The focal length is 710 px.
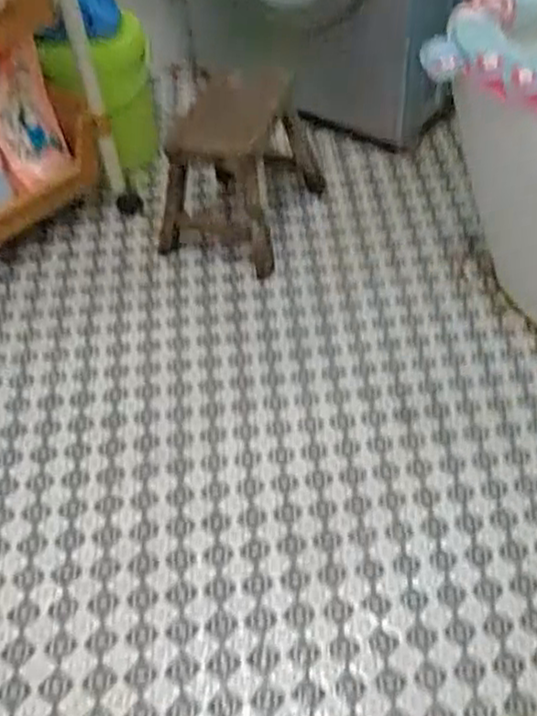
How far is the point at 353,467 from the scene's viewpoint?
1.945ft

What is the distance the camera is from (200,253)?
1.460 metres

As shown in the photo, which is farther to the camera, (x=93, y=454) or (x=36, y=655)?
(x=93, y=454)

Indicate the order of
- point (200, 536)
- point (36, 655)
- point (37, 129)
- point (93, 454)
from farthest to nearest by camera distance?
point (37, 129)
point (93, 454)
point (200, 536)
point (36, 655)

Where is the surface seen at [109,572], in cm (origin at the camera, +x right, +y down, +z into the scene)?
(-12.0, 16.4, 54.4)

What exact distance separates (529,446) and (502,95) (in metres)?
0.687

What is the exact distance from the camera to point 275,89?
134.8 centimetres

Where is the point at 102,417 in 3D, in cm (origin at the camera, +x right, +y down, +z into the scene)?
(-14.6, 5.5, 65.0)

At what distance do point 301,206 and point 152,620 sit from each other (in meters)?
1.218

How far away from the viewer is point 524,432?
0.598 metres

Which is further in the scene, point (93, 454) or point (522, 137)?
point (522, 137)

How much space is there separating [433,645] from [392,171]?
1183mm

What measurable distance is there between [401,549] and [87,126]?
990 millimetres

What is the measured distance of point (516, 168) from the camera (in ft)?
3.870

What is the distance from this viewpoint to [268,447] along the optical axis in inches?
24.21

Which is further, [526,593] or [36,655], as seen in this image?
[526,593]

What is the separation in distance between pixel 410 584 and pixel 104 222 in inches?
38.82

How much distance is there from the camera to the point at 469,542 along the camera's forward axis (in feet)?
3.299

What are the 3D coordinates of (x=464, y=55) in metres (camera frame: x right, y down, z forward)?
(0.312, -0.475, 1.161)

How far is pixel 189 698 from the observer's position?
89.0 cm

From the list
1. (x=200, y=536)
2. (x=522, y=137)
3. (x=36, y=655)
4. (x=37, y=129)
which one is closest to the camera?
(x=36, y=655)

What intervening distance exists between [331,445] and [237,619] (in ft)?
0.558

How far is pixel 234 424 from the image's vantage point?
25.22 inches
